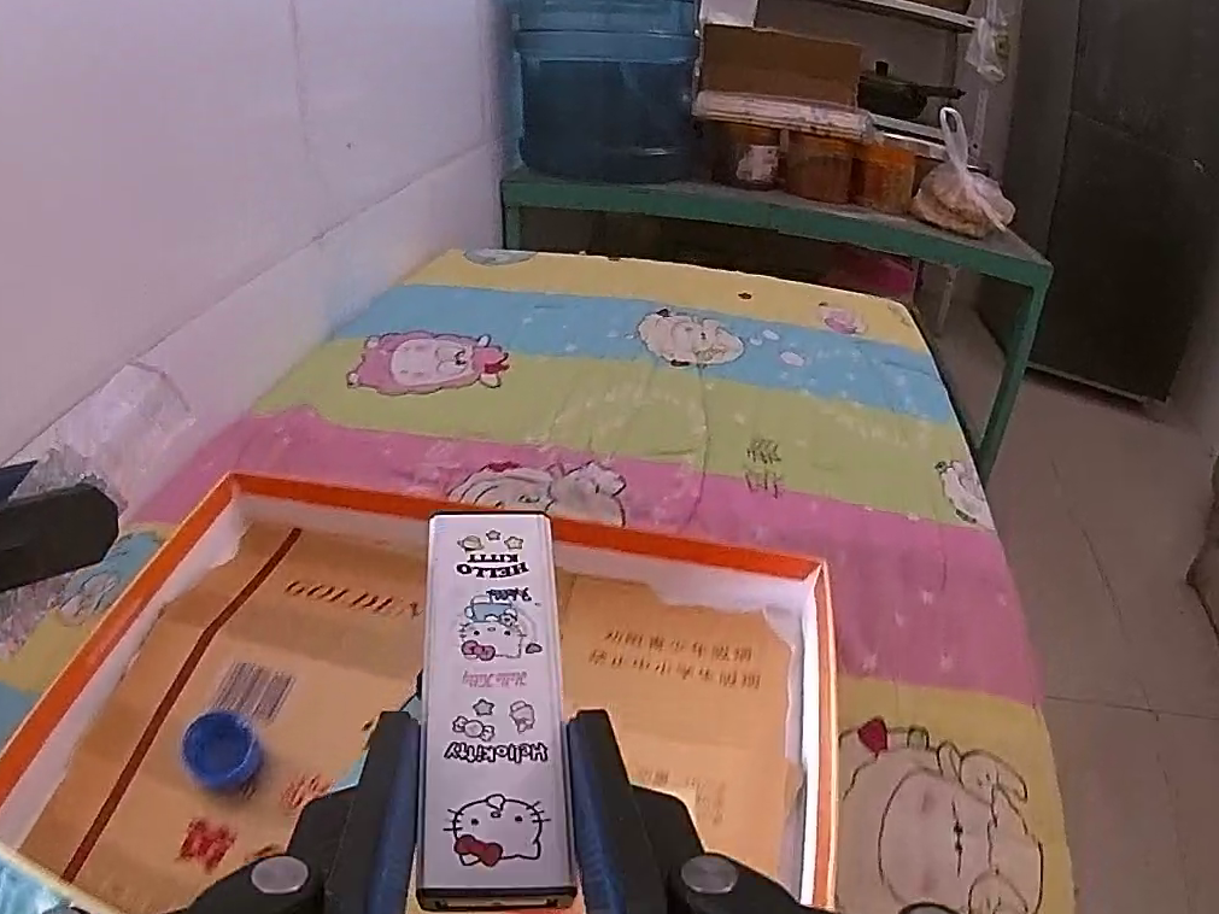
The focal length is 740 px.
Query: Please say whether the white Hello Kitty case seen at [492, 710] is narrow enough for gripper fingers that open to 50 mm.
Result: Yes
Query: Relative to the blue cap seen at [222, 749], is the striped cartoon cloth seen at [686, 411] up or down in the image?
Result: up
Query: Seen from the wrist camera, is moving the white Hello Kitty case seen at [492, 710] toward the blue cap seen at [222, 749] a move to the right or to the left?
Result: left
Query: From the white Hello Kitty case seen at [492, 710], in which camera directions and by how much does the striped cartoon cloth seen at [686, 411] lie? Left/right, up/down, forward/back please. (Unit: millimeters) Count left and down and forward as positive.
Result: [-124, -114, 349]
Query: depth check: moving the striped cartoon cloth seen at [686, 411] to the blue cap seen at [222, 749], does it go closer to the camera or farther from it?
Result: closer
